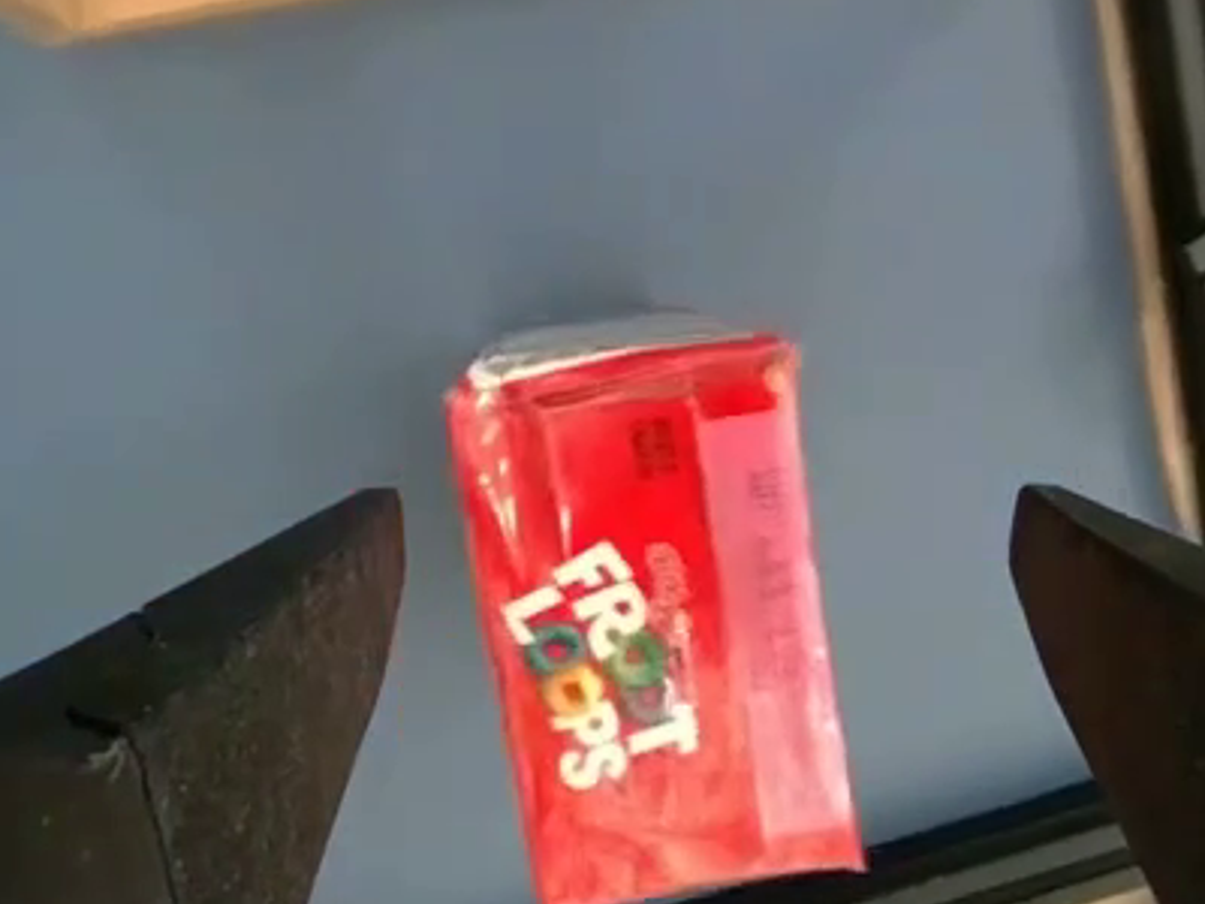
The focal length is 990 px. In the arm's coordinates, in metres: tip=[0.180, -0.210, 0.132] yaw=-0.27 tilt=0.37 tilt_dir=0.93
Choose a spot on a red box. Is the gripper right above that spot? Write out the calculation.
Red box: at (622, 420)
Where the gripper would land: (705, 531)
Offset right in the picture ≈ -0.010 m
Offset up in the picture ≈ 0.014 m
Picture right, in the arm's axes = (cos(yaw), sin(yaw)) = (cos(-0.27), sin(-0.27)) = (0.964, -0.267)
Picture up, in the arm's axes = (-sin(yaw), cos(yaw)) = (0.267, 0.964)
Move = offset right · picture right + offset up · picture up = -0.010 · (0.964, -0.267) + 0.014 · (0.267, 0.964) = (-0.006, 0.016) m
Target = tip + move = (0.180, -0.210) + (-0.006, 0.016) = (0.174, -0.194) m
Distance to move = √((-0.006)² + 0.016²) = 0.017 m
Lined up (within 0.02 m)? 0.017 < 0.02, so yes
